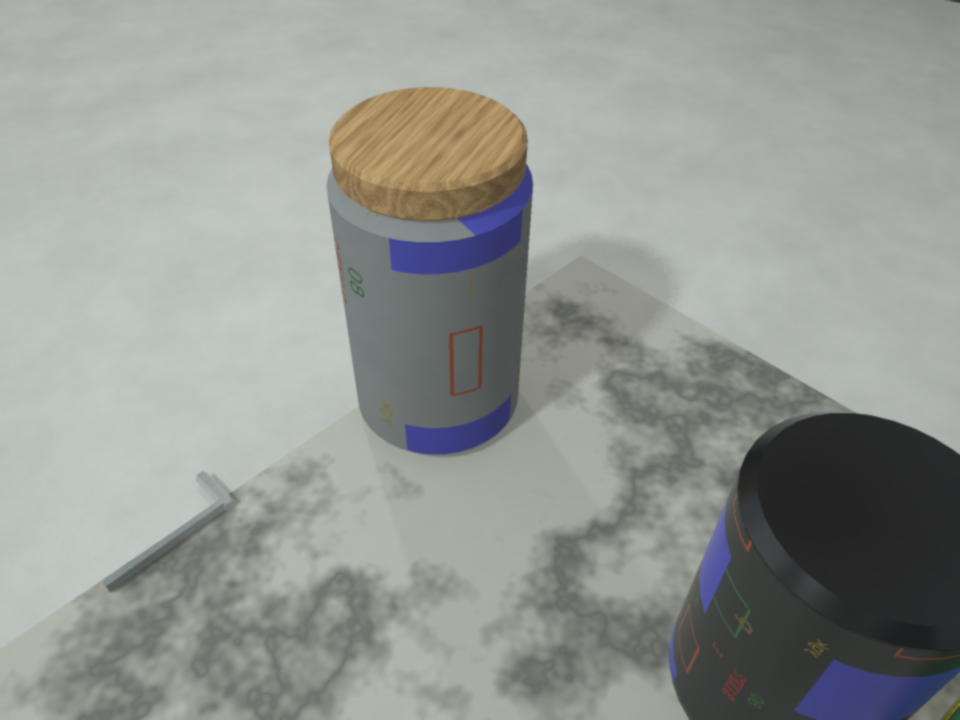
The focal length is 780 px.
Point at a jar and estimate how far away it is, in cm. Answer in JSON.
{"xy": [432, 262], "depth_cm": 26.9}
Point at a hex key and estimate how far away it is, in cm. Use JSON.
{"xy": [176, 535], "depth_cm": 31.7}
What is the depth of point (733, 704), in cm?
24.0
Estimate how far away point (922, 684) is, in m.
0.198
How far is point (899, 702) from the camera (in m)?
0.206
